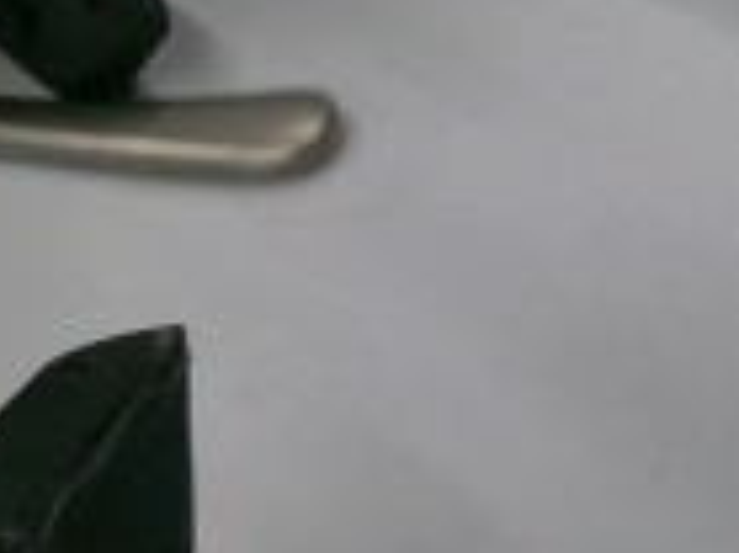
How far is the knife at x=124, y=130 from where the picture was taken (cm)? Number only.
20.6

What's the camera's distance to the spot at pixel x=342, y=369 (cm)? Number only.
16.6

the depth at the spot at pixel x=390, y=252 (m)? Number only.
0.178

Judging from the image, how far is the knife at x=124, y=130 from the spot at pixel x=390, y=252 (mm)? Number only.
58

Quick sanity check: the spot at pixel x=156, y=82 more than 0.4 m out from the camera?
No.

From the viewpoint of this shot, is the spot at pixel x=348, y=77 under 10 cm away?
No.

